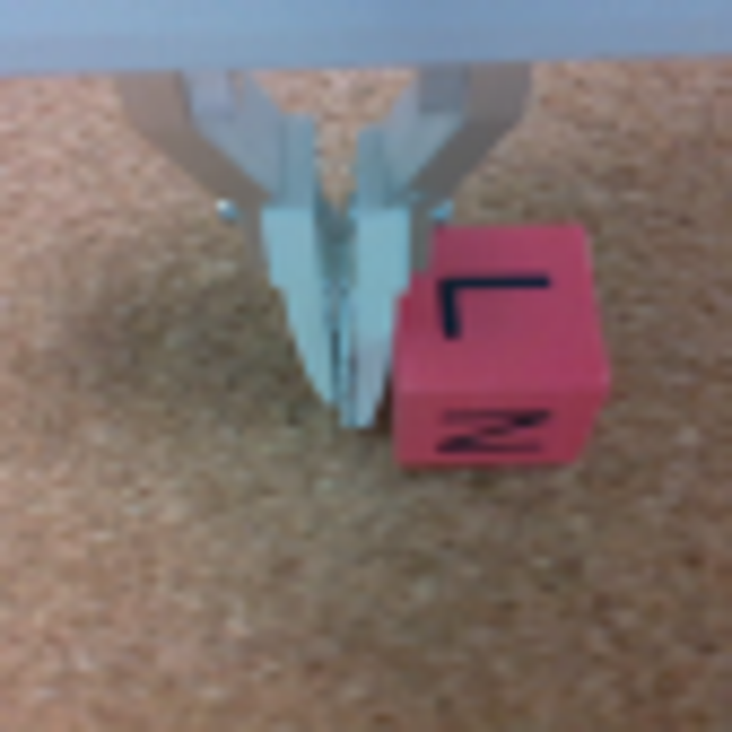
> what depth is the pink block @ (x=492, y=361) at
16.7 cm
> what depth is pixel (x=152, y=701) at
16.6 cm
> what depth is pixel (x=623, y=257) at
20.5 cm
> what depth is pixel (x=570, y=448) at
19.0 cm
> what depth is pixel (x=143, y=562) at
17.7 cm
